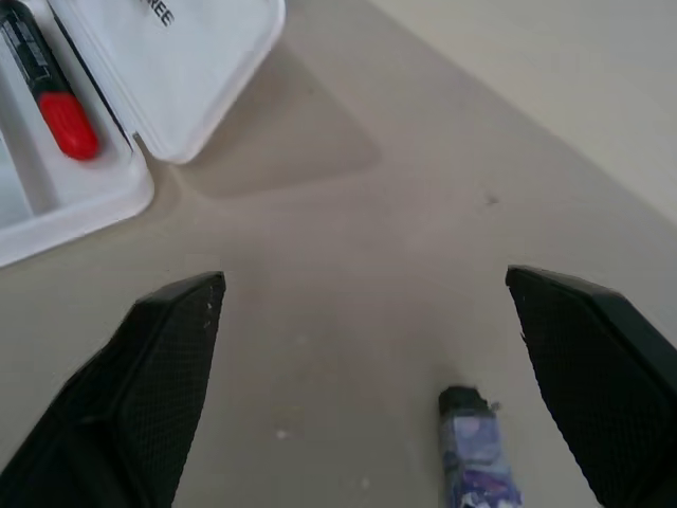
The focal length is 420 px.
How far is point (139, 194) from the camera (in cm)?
18.7
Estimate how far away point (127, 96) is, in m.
0.207
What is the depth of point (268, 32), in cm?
16.2
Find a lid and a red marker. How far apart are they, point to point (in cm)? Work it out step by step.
Lid: pixel (170, 62), depth ≈ 19.3 cm
Red marker: pixel (61, 111), depth ≈ 19.3 cm
Difference in the image plane ≈ 5.6 cm
Depth difference = 19.3 - 19.3 = 0.0 cm
Straight-line distance = √(difference in the image plane² + depth difference²) = √(5.6² + 0.0²) = 5.6 cm
